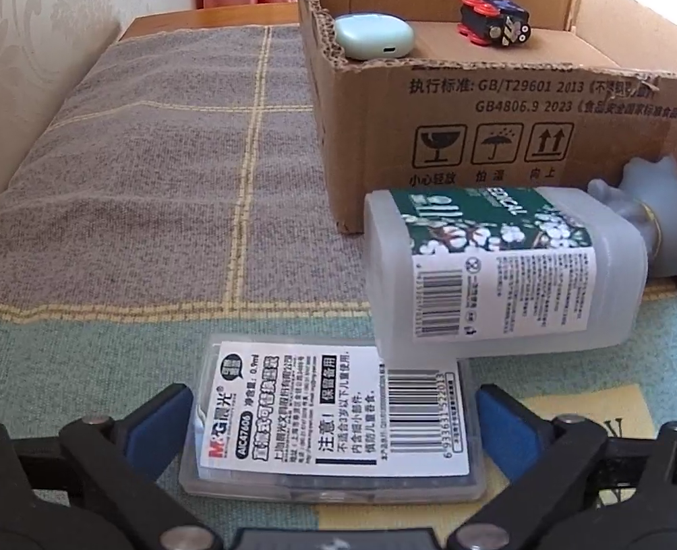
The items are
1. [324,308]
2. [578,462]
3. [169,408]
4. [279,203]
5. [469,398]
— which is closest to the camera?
[578,462]

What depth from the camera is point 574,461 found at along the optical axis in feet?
0.259

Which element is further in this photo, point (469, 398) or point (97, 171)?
point (97, 171)

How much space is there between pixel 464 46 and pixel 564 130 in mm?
188

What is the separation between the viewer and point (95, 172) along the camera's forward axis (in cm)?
23.1

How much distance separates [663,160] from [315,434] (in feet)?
0.622

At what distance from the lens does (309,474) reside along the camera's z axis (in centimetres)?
13.5

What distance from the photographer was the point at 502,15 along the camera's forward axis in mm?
322

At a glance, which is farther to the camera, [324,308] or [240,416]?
[324,308]

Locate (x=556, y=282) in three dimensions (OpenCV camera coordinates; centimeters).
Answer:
(6.2, 0.2, 13.5)

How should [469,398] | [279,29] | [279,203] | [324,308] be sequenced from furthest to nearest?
[279,29] → [279,203] → [324,308] → [469,398]

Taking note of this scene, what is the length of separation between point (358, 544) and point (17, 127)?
312 millimetres

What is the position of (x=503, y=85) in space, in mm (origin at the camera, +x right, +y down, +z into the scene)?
(60, -68, 166)

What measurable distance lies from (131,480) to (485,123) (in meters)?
0.165

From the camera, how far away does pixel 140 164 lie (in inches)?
9.36

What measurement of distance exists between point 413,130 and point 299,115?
0.120 m

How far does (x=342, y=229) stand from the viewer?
0.210 meters

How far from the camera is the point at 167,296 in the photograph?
19.0 centimetres

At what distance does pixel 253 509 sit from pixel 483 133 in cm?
15.4

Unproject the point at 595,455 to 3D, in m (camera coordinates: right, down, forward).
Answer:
(0.048, 0.033, 0.080)

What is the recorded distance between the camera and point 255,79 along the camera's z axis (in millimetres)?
310

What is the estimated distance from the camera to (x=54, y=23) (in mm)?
291
